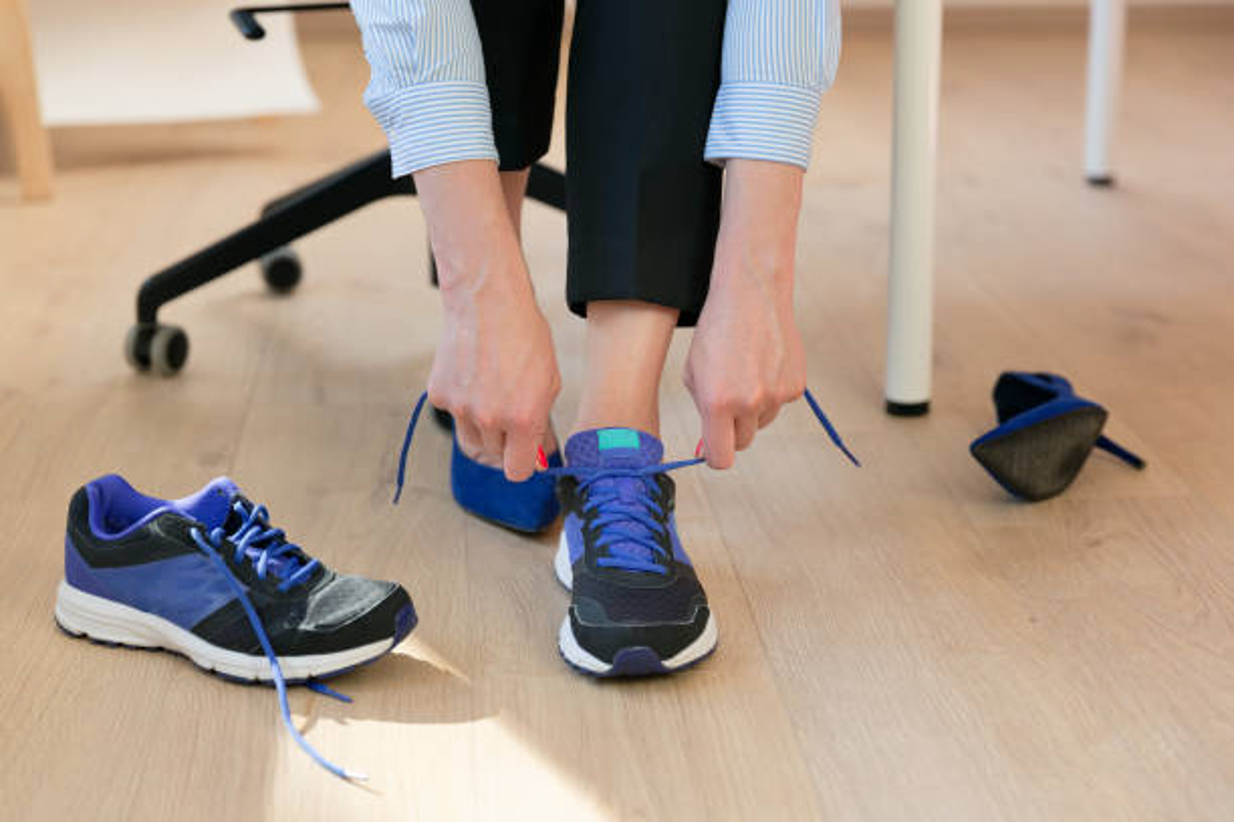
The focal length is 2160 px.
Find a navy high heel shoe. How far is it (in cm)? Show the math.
Pixel: (1043, 436)
Edges: (972, 442), (1142, 460)
Span in the image = sqrt((1142 - 972)^2 + (460 - 442)^2) = 171 px
True span: about 14.7 cm
Depth = focal length * true span / span in the image = 2160 * 14.7 / 171 = 185.7 cm
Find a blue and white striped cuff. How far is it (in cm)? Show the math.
Pixel: (436, 123)
Edges: (382, 125), (490, 121)
Span in the image = sqrt((490 - 382)^2 + (125 - 121)^2) = 108 px
True span: about 8.2 cm
Depth = focal length * true span / span in the image = 2160 * 8.2 / 108 = 164.0 cm
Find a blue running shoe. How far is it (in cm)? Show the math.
Pixel: (218, 589)
Edges: (65, 536), (400, 641)
Span in the image = sqrt((400 - 65)^2 + (641 - 536)^2) = 351 px
True span: about 26.2 cm
Depth = focal length * true span / span in the image = 2160 * 26.2 / 351 = 161.2 cm
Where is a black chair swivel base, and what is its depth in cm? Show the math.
Pixel: (275, 248)
Edges: (126, 337), (557, 172)
Span in the image = sqrt((557 - 126)^2 + (337 - 172)^2) = 462 px
True span: about 47.7 cm
Depth = focal length * true span / span in the image = 2160 * 47.7 / 462 = 223.0 cm
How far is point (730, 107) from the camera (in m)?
1.63
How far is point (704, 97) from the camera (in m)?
1.65
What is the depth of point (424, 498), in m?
1.94
